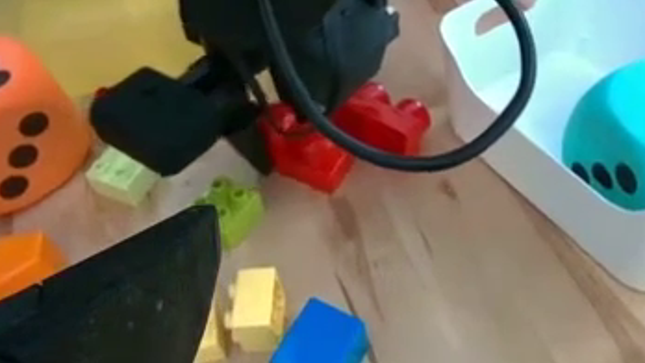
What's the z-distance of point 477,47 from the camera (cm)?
38.7
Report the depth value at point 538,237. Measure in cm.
34.7
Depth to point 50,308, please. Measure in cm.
7.3
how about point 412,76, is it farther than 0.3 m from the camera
yes
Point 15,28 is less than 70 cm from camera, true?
yes
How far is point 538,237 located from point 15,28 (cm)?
44.9
